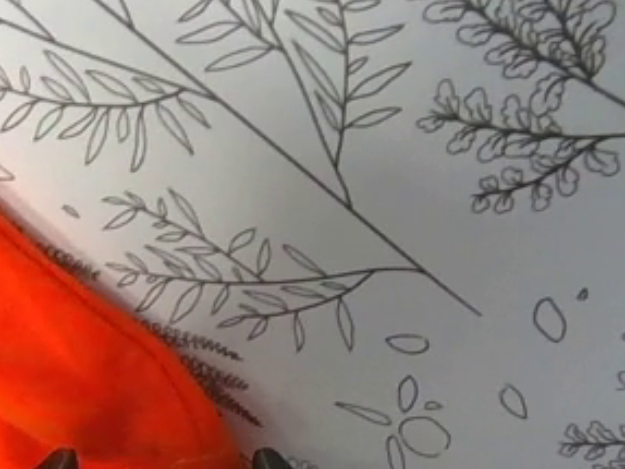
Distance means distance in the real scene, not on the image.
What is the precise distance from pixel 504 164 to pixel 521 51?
0.014 m

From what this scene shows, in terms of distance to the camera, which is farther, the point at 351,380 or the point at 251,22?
the point at 351,380

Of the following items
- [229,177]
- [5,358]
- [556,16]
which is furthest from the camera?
[5,358]

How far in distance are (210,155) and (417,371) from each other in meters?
0.046

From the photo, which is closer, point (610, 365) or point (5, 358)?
point (610, 365)

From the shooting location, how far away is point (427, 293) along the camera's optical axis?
13.0 cm

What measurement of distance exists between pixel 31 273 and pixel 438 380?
7.1 cm

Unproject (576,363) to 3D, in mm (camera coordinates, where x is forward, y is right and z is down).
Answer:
(128, 37, 19)

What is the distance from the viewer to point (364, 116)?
4.77 inches

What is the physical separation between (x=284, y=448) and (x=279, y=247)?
0.131ft

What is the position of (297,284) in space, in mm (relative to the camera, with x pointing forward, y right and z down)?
(135, -3, 8)

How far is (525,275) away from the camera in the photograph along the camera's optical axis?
125 millimetres

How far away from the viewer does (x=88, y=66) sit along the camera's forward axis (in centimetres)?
12.9

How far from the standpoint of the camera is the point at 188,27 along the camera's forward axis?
122 mm

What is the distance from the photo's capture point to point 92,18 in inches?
4.95

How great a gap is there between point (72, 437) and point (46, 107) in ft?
0.206

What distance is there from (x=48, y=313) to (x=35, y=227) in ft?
0.050

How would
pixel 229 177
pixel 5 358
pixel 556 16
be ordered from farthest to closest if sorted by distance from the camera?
1. pixel 5 358
2. pixel 229 177
3. pixel 556 16

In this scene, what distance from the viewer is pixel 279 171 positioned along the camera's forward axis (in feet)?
0.420

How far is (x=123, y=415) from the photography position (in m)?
0.151

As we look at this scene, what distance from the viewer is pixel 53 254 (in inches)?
5.77

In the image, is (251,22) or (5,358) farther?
(5,358)

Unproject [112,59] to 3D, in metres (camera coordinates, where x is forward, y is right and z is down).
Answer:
(0.128, -0.030, -0.026)
